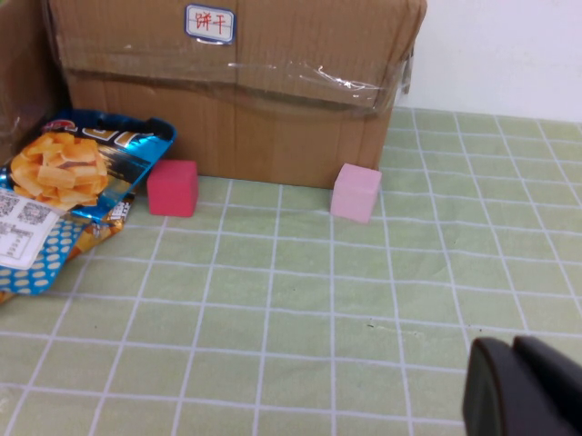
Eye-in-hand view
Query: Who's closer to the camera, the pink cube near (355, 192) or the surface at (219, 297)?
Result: The surface at (219, 297)
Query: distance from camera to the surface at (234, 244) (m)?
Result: 0.487 meters
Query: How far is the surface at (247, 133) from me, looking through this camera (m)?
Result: 0.526 meters
